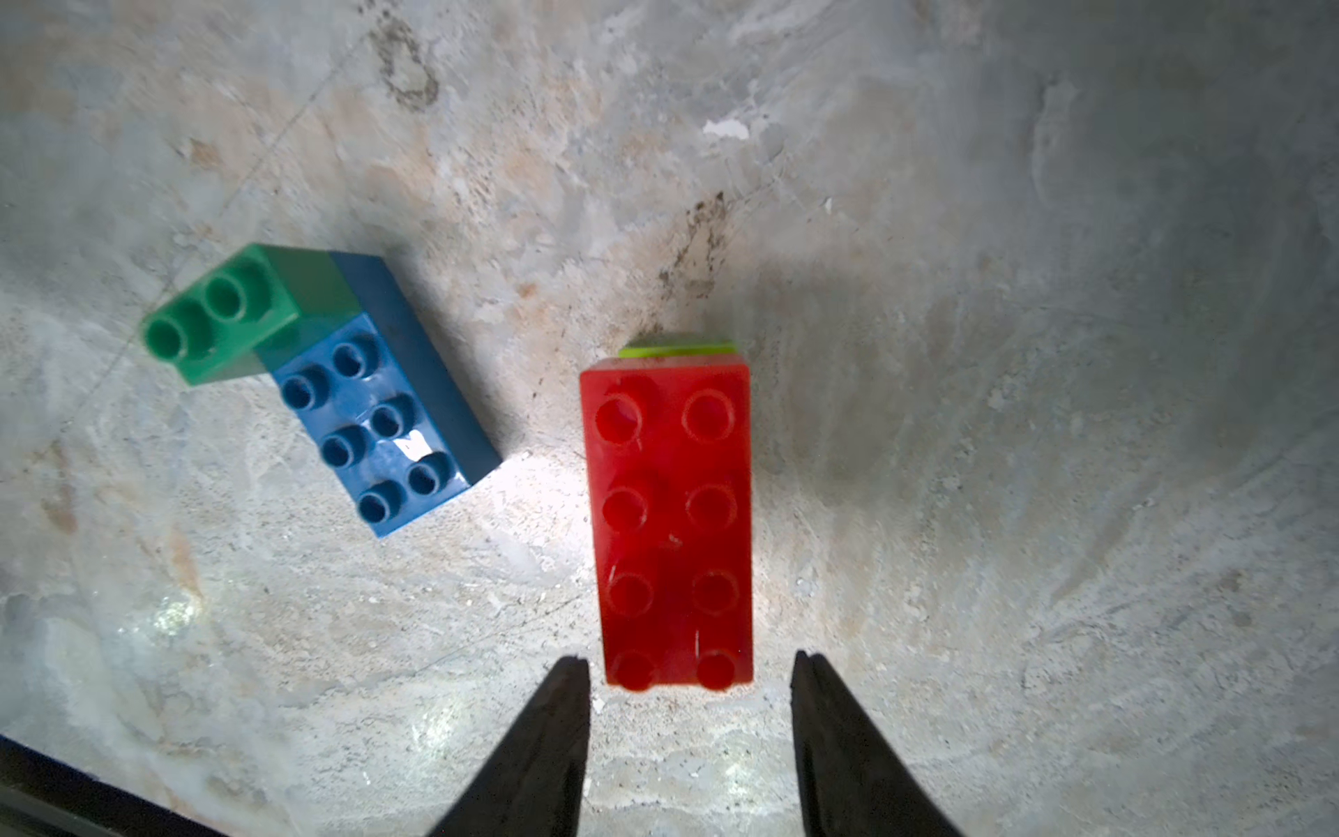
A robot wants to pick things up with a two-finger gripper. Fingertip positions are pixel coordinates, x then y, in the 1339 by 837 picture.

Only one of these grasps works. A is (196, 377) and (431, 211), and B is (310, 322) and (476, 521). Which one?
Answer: A

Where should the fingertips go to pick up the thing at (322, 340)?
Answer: [[293, 446], [454, 347]]

